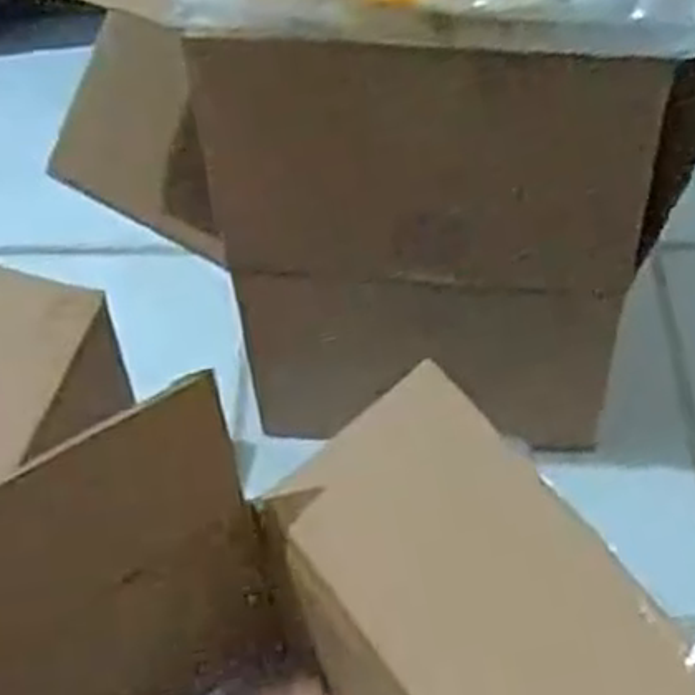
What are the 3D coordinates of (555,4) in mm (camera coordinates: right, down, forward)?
(83, -137, 442)

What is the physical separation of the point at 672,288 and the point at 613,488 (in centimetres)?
18.8

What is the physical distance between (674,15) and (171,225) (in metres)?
0.31

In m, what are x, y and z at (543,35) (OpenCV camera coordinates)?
(0.083, -0.132, 0.468)

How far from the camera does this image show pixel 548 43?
0.47 m

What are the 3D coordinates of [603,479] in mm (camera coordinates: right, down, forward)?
(169, 87, 748)

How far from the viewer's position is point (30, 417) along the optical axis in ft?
1.93

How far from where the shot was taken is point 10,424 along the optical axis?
1.911ft

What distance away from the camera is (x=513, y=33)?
1.562 ft

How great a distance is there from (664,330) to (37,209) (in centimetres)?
50.4

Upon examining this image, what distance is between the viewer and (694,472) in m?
0.74

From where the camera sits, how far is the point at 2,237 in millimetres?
903

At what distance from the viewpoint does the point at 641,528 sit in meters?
0.73

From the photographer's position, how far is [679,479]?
0.74 metres

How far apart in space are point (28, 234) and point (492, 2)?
0.56m

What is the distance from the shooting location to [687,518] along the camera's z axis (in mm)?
726
